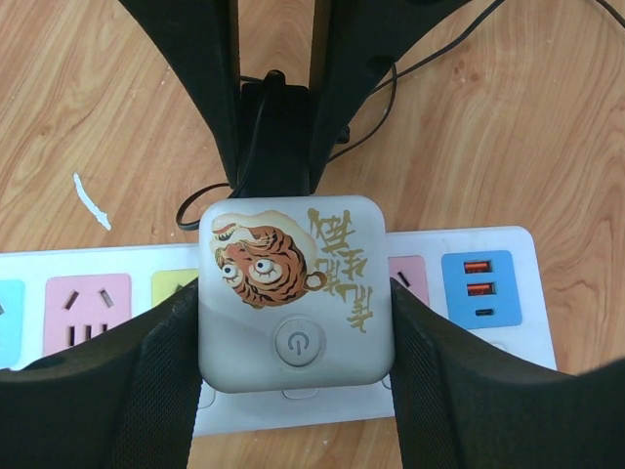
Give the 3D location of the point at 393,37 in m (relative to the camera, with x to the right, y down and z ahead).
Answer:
(0.019, -0.046, 0.097)

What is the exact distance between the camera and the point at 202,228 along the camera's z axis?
12.6cm

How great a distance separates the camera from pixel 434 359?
0.283ft

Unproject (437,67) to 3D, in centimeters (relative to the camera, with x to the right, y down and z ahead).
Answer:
(7.2, -9.6, 24.0)

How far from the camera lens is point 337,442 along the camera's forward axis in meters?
0.199

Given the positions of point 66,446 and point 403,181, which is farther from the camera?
point 403,181

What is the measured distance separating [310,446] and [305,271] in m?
0.117

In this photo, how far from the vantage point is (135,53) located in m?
0.224

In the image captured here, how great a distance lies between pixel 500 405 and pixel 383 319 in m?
0.066

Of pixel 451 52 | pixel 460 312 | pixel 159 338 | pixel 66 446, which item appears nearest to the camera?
pixel 66 446

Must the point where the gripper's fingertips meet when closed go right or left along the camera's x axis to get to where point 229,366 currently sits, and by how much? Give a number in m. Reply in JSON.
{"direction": "left", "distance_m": 0.018}

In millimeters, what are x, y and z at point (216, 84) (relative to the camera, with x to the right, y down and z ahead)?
(-26, -41, 114)

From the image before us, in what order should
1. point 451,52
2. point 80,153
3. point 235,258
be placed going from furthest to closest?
point 451,52, point 80,153, point 235,258

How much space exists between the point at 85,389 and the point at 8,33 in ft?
0.776

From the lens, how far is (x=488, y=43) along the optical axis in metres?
0.246

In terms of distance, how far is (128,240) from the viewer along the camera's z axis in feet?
0.678

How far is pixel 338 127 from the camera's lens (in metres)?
0.135

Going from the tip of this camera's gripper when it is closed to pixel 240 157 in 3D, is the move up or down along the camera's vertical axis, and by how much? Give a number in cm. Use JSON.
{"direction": "up", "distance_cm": 4.6}

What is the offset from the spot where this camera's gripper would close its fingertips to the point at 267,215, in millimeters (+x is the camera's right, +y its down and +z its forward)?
(-9, -24, -24)

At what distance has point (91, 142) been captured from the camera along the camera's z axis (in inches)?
8.41

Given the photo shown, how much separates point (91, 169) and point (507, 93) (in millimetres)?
232

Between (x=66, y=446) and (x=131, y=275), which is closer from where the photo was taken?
(x=66, y=446)

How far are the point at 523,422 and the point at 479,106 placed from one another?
22.2 cm

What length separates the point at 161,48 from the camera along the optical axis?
10.1 centimetres

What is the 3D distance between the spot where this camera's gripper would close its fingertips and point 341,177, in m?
0.091

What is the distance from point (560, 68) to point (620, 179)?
2.91 inches

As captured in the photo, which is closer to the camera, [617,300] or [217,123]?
[217,123]
